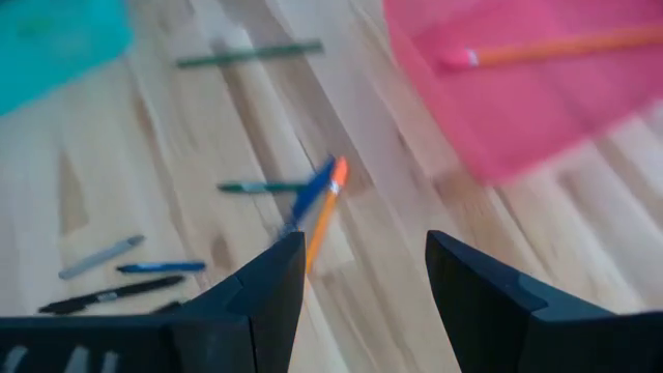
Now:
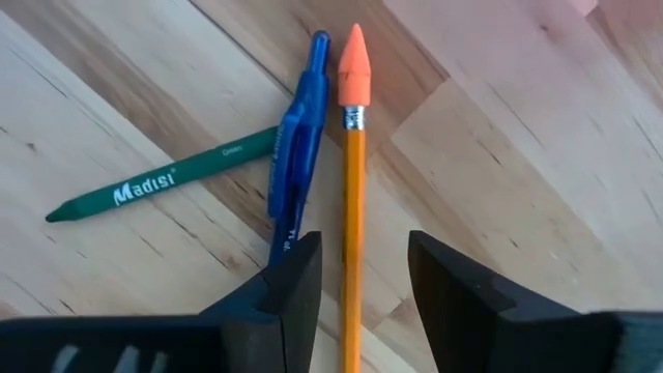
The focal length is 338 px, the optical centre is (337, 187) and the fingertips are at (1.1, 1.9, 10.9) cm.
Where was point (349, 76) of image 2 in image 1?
[336, 171]
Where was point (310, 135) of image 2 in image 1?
[316, 187]
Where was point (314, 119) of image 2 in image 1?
[319, 182]
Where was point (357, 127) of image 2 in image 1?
[333, 190]
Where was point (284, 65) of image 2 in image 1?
[317, 161]
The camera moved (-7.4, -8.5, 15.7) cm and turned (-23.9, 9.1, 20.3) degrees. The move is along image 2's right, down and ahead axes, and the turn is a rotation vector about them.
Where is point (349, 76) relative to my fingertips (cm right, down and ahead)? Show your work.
Same point in image 1: (336, 171)
Lens distortion: small
With the camera's turn undone = (336, 171) rotated by (23.9, -9.1, -20.3) degrees = (245, 31)
Shift in x = 245 - 349 = -104 px
Pixels from centre = 245 - 337 = -92 px
Depth = (focal length * move right - pixels from centre * move ahead) / shift = (338 * (-7.4) - (-92) * 15.7) / (-104) = (-2501.2 - (-1444.4)) / (-104) = -1056.8 / (-104) = 10.2 cm
Right of the camera = (x - centre x) * depth / focal length = (349 - 337) * 10.2 / 338 = 0.4 cm
Down from the camera = (y - centre y) * depth / focal length = (76 - 187) * 10.2 / 338 = -3.3 cm
From the fingertips = (right, down, depth) - fingertips = (0.4, -3.3, 10.2) - (1.1, 1.9, 10.9) = (-0.7, -5.2, -0.7) cm
Between the fingers? no
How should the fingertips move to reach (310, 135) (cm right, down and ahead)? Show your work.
Same point in image 1: (316, 187)
Lens distortion: small
With the camera's turn undone = (316, 187) rotated by (23.9, -9.1, -20.3) degrees = (232, 57)
Shift in x = 232 - 310 = -78 px
Pixels from centre = 232 - 337 = -105 px
Depth = (focal length * move right - pixels from centre * move ahead) / shift = (338 * (-7.4) - (-105) * 15.7) / (-78) = (-2501.2 - (-1648.5)) / (-78) = -852.7 / (-78) = 10.9 cm
Right of the camera = (x - centre x) * depth / focal length = (310 - 337) * 10.9 / 338 = -0.9 cm
Down from the camera = (y - centre y) * depth / focal length = (135 - 187) * 10.9 / 338 = -1.7 cm
From the fingertips = (right, down, depth) - fingertips = (-0.9, -1.7, 10.9) - (1.1, 1.9, 10.9) = (-2.0, -3.6, 0.0) cm
Between the fingers? no
